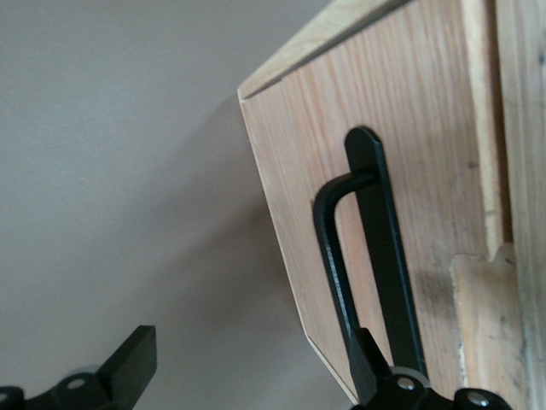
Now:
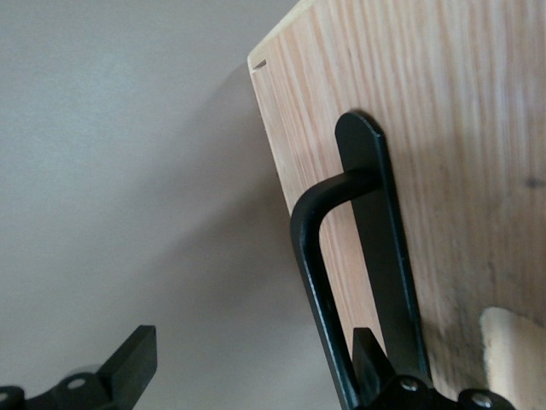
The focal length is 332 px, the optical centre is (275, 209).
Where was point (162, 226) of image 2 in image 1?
[157, 240]
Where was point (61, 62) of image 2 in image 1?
[72, 91]
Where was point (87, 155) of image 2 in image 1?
[90, 173]
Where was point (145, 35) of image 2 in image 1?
[147, 69]
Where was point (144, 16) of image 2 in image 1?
[147, 53]
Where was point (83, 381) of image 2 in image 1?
on the gripper
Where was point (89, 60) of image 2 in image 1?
[96, 89]
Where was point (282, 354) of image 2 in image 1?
[268, 364]
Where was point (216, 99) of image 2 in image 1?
[209, 125]
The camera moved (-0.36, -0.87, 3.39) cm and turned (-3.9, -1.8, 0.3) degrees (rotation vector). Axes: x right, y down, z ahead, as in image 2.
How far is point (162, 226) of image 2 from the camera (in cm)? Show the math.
Same point in image 1: (157, 240)
Lens distortion: small
Without the rotation = (157, 240) rotated by (3.9, 1.8, -0.3) degrees = (169, 218)
Parallax in y = 218 - 226 = -8 px, too small to triangulate
Estimated depth ≈ 34.6 cm
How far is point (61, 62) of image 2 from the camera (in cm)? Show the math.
Same point in image 1: (72, 91)
Lens distortion: small
Without the rotation = (72, 91) rotated by (3.9, 1.8, -0.3) degrees = (80, 68)
Parallax in x = 80 - 61 = 19 px
Pixels from centre = 80 - 275 = -195 px
Depth = (focal length * move right - pixels from centre * move ahead) / parallax = (332 * (-0.36) - (-195) * 3.39) / 19 = (-119.52 - (-661.05)) / 19 = 541.53 / 19 = 28.5 cm
